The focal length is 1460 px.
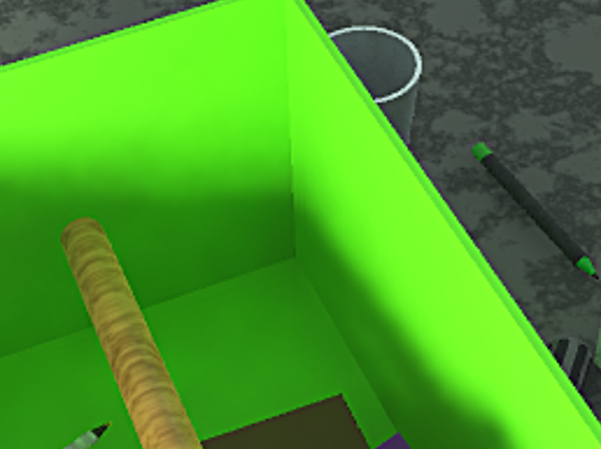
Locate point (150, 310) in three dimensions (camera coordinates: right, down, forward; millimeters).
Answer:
(-93, 54, 904)

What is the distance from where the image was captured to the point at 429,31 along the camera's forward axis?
107.7 cm

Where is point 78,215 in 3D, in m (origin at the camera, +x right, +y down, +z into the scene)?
(-0.126, -0.005, 0.823)

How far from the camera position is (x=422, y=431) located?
0.792 meters

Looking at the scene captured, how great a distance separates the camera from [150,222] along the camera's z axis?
2.796ft

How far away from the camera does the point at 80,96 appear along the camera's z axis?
76.3 cm

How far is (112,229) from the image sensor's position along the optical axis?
0.843 meters

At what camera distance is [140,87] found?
776 mm

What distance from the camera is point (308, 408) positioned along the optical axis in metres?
0.823

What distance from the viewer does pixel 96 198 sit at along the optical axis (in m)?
0.821

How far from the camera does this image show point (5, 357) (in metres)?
0.882
